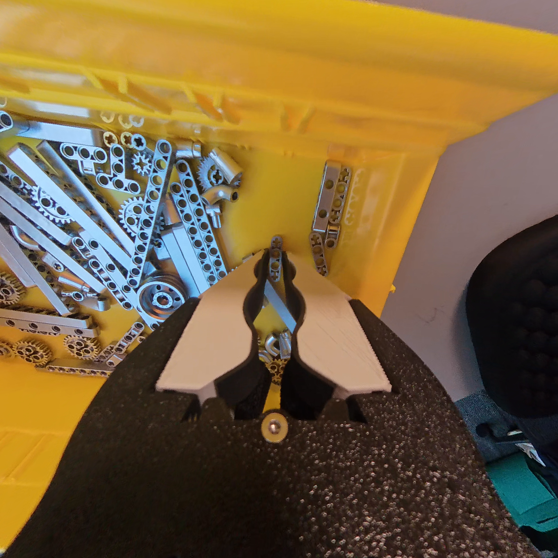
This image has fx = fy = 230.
What's the distance to point [266, 124] from the camera position? Report lengths in cm. Format: JSON Answer: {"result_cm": 7.9}
In this picture, how far from the camera is point [290, 267]? Report lengths in cm. Format: JSON Answer: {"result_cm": 12.4}
What's the distance from my viewpoint to point [279, 311]? Report lengths in cm. Format: JSON Answer: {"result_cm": 16.5}
In this photo, does point [493, 357] lie less than 10 cm from the point the shot was taken from? Format: JSON Answer: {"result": false}
Depth to point [542, 293], please. Report lengths in cm. Format: JSON Answer: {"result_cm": 14.6}
i need the depth for point [509, 150]
Report lengths in cm. Format: JSON Answer: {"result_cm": 13.0}
Estimate the distance from the camera to point [259, 173]. Report lengths in cm. Format: JSON Answer: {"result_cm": 13.2}
